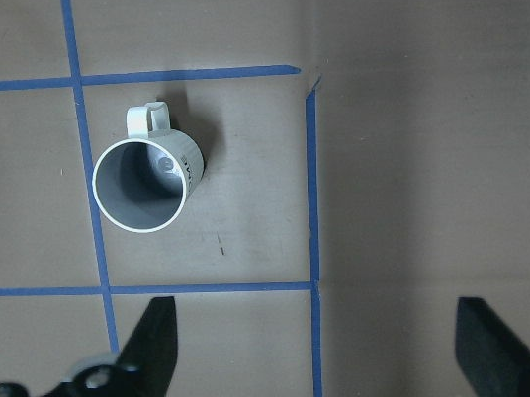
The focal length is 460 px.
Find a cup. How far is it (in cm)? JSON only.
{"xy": [145, 175], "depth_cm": 49.5}
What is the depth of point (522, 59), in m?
0.449
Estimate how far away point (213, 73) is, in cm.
46.7
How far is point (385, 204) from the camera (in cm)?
48.8
